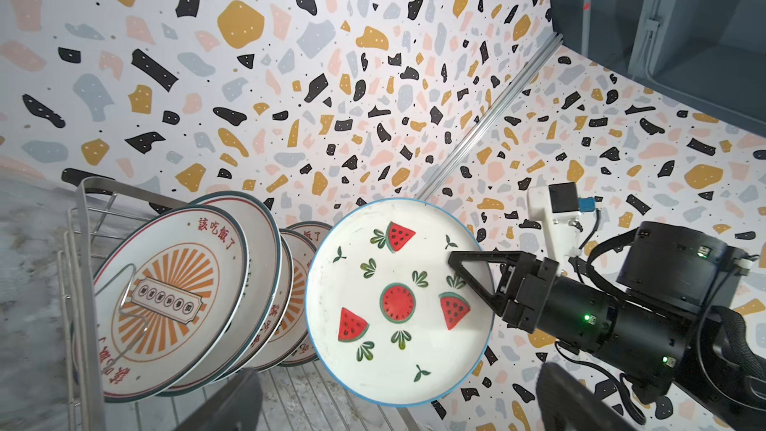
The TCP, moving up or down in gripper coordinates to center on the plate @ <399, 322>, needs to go 14.3 centimetres down.
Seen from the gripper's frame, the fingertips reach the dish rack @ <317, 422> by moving 11.5 centimetres to the left, 34.2 centimetres down and 18.9 centimetres forward.
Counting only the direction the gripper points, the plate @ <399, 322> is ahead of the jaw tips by 17.1 centimetres.
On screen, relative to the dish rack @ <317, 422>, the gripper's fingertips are higher.
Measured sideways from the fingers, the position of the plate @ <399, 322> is 0.4 centimetres to the right.
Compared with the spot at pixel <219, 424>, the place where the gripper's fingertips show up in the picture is higher.
